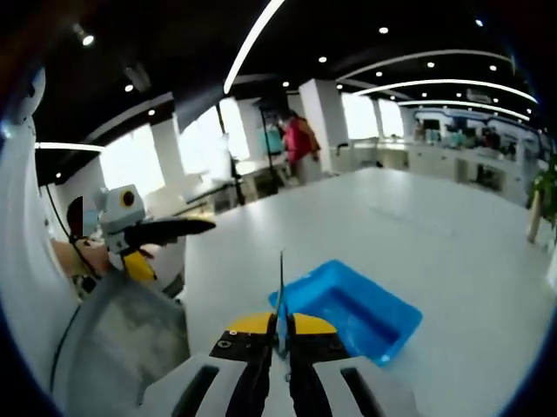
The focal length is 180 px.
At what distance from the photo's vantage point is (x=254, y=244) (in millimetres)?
495

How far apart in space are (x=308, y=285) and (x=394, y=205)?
1.515ft

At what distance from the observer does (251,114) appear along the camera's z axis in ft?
12.43

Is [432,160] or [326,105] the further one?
[326,105]

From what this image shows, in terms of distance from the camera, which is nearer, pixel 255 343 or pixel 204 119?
pixel 255 343

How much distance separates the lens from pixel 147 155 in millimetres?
3151

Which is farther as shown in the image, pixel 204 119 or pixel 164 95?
pixel 204 119

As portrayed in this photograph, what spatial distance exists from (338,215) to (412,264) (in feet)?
0.99

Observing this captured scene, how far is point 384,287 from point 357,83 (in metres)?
4.89

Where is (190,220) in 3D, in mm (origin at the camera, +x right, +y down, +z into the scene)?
(-142, -4, 264)

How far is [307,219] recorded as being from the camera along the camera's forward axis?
0.58m

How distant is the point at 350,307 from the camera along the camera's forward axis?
0.24 m

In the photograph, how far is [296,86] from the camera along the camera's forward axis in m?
3.49

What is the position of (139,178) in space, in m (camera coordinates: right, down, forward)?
(-3.204, -1.004, 3.208)

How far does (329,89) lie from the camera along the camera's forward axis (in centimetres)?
304.6

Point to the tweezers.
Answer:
(280, 287)

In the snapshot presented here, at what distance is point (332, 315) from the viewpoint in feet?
0.79

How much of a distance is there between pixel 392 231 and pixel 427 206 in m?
0.23
